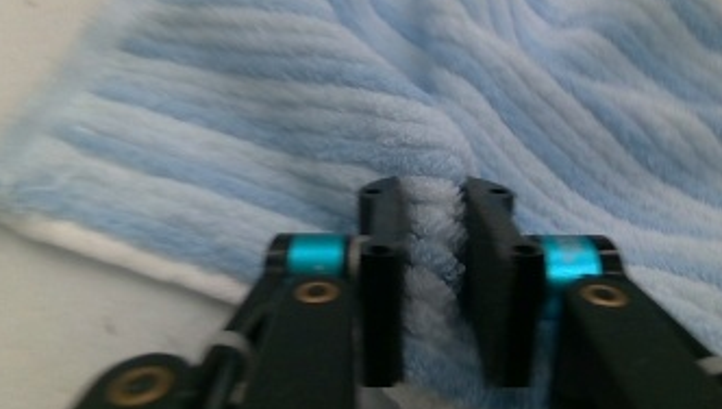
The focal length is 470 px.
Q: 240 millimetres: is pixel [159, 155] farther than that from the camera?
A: No.
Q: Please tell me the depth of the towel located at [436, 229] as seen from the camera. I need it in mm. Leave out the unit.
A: 96
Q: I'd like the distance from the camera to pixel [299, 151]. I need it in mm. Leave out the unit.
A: 111
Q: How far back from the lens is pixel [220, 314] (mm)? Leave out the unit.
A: 94
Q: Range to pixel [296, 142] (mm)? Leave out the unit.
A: 112
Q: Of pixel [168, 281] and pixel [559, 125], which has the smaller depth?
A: pixel [168, 281]
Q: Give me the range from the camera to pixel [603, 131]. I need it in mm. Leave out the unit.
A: 131
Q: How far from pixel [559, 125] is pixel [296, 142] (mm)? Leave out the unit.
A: 75
